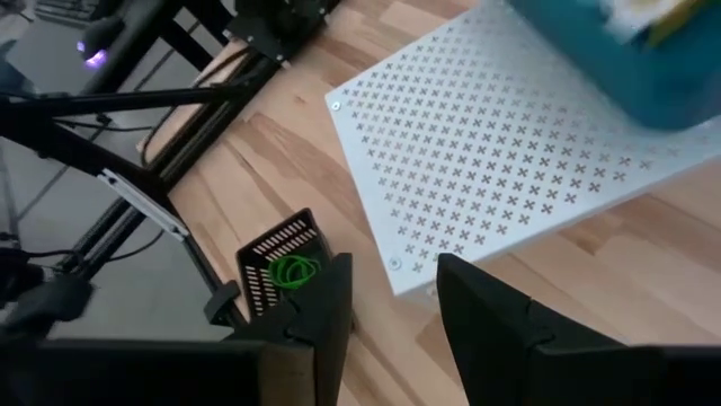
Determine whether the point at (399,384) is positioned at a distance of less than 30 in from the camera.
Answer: Yes.
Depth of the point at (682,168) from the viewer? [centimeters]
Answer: Roughly 22 cm from the viewpoint.
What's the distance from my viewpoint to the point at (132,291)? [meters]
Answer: 1.78 m from the camera.
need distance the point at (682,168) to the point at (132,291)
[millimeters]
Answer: It comes to 2084 mm.
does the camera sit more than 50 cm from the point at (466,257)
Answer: No.
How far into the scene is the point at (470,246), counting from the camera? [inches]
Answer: The camera is 10 in from the point at (470,246).
